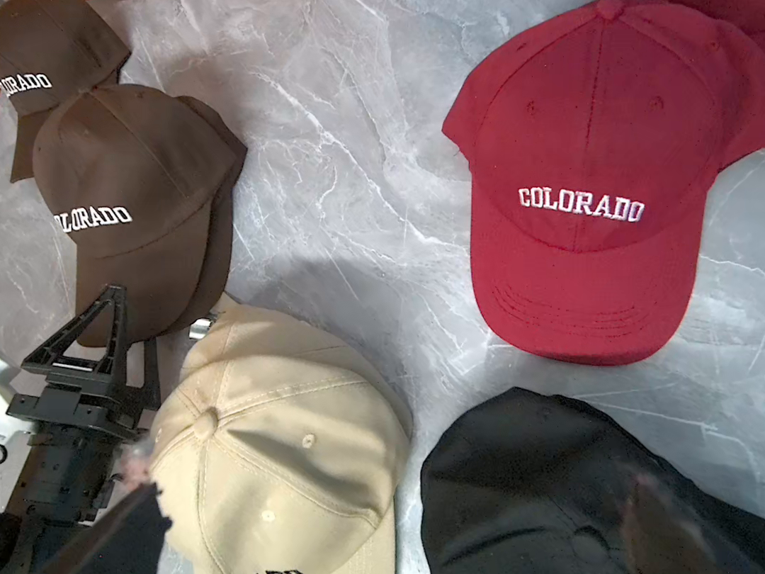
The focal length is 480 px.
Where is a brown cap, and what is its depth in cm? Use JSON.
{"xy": [138, 156], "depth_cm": 43.2}
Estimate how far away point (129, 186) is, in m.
0.434
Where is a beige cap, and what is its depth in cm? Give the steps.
Position in the image: (280, 431)
Opposite edges: (156, 482), (393, 506)
Span in pixels = √((393 − 156)² + (506 − 482)²) = 238 px
Physical span ≈ 16.4 cm
Depth = focal length × physical span ÷ span in pixels = 480 × 16.4 ÷ 238 = 33.1 cm
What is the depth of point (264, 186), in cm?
49.2
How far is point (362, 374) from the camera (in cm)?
35.2
